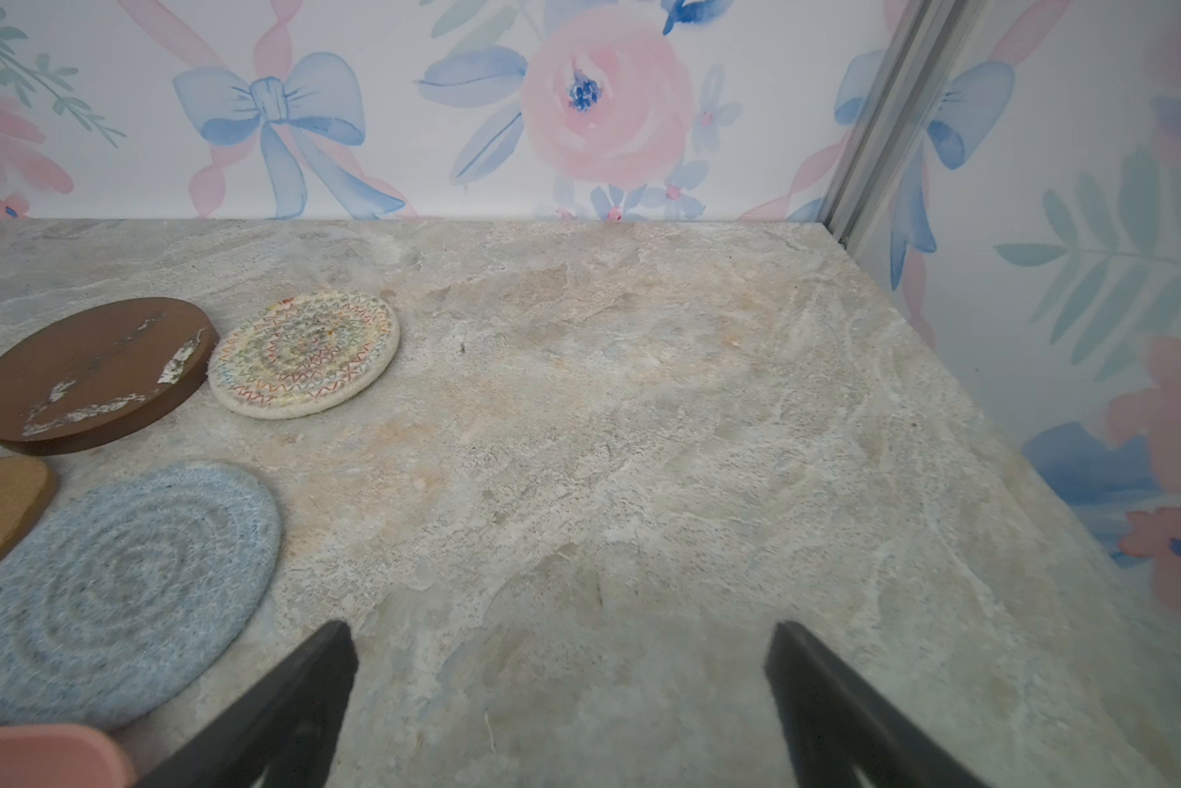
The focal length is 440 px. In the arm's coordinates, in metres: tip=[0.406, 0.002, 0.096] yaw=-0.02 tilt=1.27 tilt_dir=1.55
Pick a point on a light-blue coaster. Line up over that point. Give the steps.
Light-blue coaster: at (124, 595)
Where the gripper would land: (562, 736)
Error right in the picture: about -0.178 m
Error up in the picture: about 0.039 m
Picture right, in the arm's axes = (cos(yaw), sin(yaw)) = (cos(-0.02), sin(-0.02)) = (1.000, -0.020)
Picture up, in the arm's axes = (-sin(yaw), cos(yaw)) = (0.020, 1.000)
Move = error right * picture right + error up * picture up = -0.178 * (1.000, -0.020) + 0.039 * (0.020, 1.000) = (-0.177, 0.043) m
Goal = tip + move = (0.406, 0.002) + (-0.177, 0.043) = (0.229, 0.045) m
Length of the move = sqrt((-0.177)^2 + 0.043^2) = 0.182 m
Lined up to begin with (within 0.02 m)? 0.182 >= 0.02, so no
